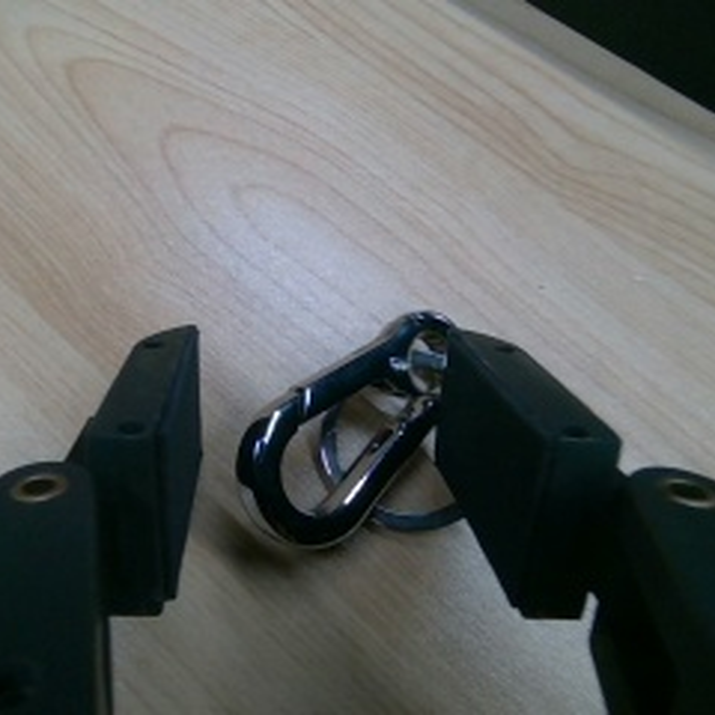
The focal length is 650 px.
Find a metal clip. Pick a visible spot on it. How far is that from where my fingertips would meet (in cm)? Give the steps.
Where the fingertips would meet: at (318, 395), depth ≈ 11.2 cm
Metal clip: at (397, 364), depth ≈ 9.3 cm
Ahead = object depth - fingertip depth = 9.3 - 11.2 = -1.9 cm
Right of the fingertips ≈ 1.0 cm
Down from the fingertips ≈ -0.5 cm
Distance = √(ahead² + right² + down²) = √((-1.9)² + 1.0² + (-0.5)²) = 2.2 cm
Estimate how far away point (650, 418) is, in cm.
11.5
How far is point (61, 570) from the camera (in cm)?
5.5
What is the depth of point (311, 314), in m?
0.121
